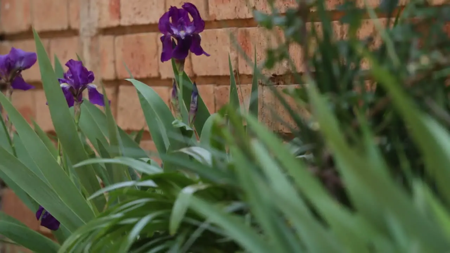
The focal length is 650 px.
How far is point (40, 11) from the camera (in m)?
1.450
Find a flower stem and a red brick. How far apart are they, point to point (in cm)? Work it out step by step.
Flower stem: pixel (7, 120), depth ~ 104.1 cm
Red brick: pixel (261, 47), depth ~ 115.2 cm
Gap in the image plane ~ 43.0 cm
Depth gap = 115.2 - 104.1 = 11.1 cm
Total distance = sqrt(gap in the image plane**2 + depth gap**2) = sqrt(43.0**2 + 11.1**2) = 44.4 cm
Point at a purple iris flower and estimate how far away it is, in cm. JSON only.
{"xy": [181, 32], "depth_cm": 94.6}
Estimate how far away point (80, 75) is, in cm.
97.1
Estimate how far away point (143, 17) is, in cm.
127.9
